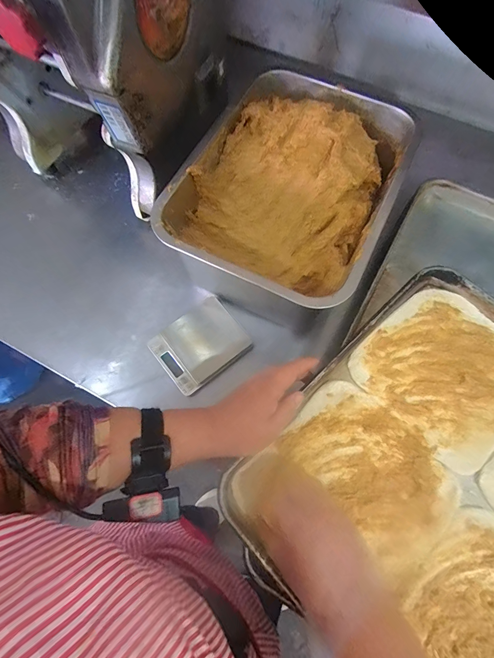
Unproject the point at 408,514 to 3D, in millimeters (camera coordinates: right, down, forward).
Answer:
(171, 197, 358)

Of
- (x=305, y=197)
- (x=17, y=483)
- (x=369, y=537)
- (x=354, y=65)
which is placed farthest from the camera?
(x=354, y=65)

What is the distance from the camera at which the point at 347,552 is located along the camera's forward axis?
27.7 centimetres

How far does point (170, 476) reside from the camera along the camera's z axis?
1.05 meters

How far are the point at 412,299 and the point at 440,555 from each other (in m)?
0.29

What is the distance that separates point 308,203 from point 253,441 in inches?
13.21

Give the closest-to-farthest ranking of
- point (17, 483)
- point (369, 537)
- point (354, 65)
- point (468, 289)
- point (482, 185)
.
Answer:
1. point (17, 483)
2. point (369, 537)
3. point (468, 289)
4. point (482, 185)
5. point (354, 65)

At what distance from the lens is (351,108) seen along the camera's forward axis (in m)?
0.50

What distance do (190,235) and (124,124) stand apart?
0.497ft

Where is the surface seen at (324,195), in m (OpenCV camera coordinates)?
(0.109, -0.189, 0.475)

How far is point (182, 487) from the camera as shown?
1088 mm

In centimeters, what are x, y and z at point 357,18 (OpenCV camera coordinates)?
(21.3, -59.9, 65.0)

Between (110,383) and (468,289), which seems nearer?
(468,289)

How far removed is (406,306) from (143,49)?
0.42m

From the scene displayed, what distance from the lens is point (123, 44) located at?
1.095 feet

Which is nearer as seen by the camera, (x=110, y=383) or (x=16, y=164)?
(x=110, y=383)

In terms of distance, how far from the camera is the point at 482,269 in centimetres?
50.2

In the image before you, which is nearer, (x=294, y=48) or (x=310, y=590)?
(x=310, y=590)

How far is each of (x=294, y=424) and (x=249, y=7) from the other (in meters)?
0.85

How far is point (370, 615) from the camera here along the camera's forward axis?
0.808 feet

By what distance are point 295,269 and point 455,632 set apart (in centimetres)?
42.6

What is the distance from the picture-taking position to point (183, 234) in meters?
0.48

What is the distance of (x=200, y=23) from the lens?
417mm
